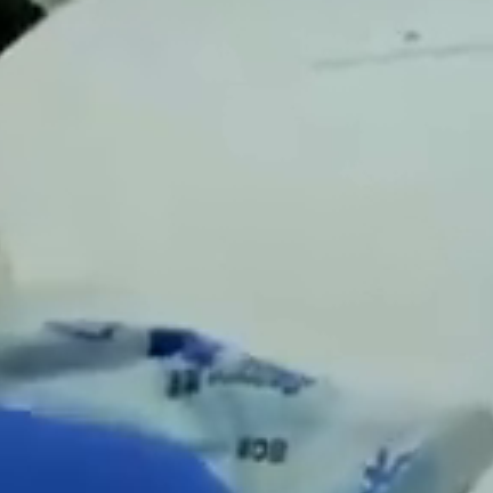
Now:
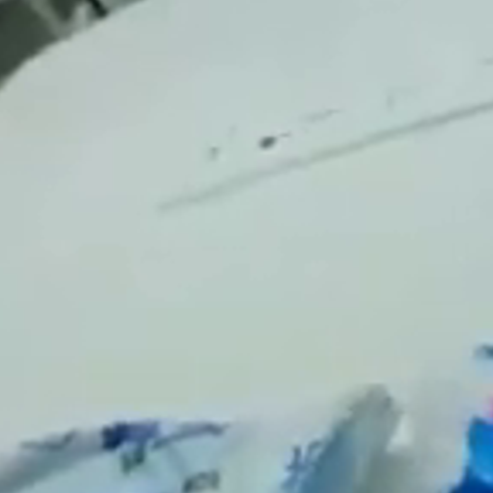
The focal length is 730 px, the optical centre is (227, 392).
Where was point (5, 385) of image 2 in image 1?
[174, 166]
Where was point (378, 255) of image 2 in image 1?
out of view
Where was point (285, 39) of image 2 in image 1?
out of view
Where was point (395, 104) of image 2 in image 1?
out of view
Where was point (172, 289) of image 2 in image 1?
[332, 116]
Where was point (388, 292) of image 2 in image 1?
out of view
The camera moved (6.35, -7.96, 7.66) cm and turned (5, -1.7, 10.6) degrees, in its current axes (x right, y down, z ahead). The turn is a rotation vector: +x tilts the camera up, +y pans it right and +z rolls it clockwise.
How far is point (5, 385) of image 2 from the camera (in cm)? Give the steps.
Match in image 1: (174, 166)
Lens distortion: too large to triangulate
Depth by eye ≈ 31.6 cm
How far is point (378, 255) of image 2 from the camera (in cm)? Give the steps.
Match in image 1: out of view, so can't triangulate
Depth by eye ≈ 24.1 cm
